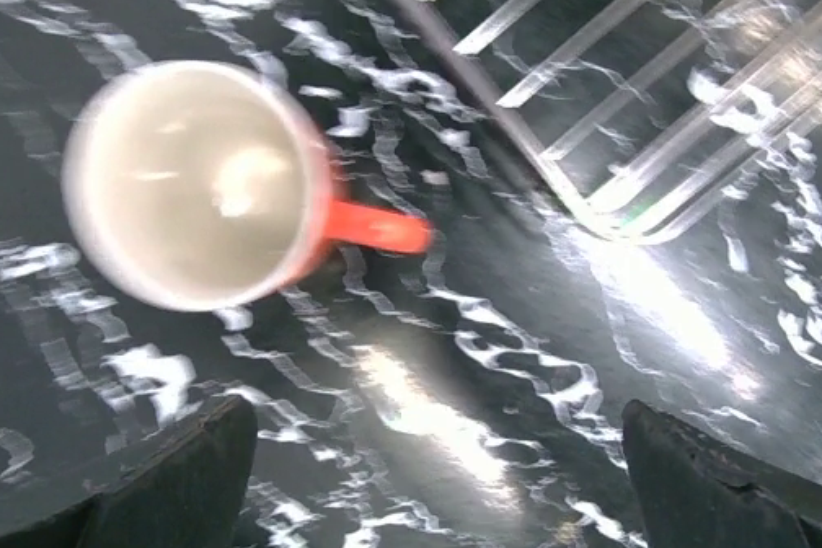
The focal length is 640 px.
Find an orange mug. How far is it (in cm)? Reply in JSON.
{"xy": [194, 183], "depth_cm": 28.5}
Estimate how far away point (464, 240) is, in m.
0.314
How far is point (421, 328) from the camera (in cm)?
32.0
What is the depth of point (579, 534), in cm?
33.8
